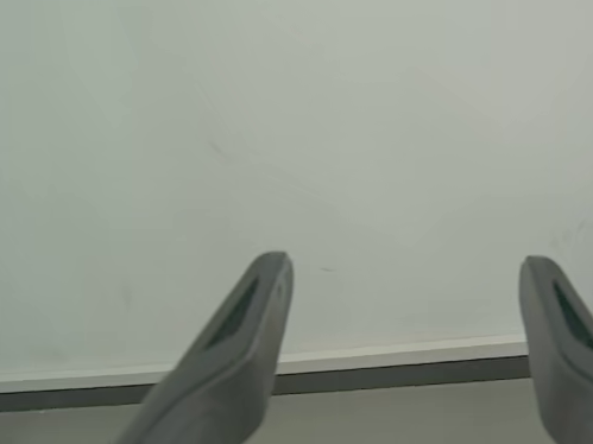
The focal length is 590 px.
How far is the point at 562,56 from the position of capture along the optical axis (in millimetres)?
502

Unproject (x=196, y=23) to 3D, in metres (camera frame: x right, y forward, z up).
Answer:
(-0.095, 0.598, 0.194)

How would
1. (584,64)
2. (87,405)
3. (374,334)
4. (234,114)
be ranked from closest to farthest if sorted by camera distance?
(584,64), (234,114), (374,334), (87,405)

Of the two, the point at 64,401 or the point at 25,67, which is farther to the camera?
the point at 64,401

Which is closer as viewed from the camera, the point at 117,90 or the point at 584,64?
the point at 584,64

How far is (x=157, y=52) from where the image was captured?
627 millimetres

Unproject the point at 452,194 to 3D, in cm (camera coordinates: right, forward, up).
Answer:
(16.5, 60.6, 3.1)

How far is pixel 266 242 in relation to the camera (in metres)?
0.711

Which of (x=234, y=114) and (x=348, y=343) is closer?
(x=234, y=114)

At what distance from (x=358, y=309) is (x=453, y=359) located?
13.6 centimetres

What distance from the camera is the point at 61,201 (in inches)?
30.11

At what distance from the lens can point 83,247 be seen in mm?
794

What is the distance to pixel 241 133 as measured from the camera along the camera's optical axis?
25.41 inches

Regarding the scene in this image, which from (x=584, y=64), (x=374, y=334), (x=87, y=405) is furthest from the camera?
(x=87, y=405)

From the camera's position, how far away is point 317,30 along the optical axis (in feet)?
1.849

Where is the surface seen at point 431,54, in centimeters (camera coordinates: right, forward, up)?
(12.7, 53.9, 16.0)

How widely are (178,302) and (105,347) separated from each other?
163mm

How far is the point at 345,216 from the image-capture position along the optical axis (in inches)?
25.97

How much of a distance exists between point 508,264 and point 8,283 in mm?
666

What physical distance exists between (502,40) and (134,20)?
0.359 meters

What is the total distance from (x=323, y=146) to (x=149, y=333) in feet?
1.295

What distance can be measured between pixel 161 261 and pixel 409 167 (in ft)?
1.135

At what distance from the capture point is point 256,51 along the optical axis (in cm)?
59.3
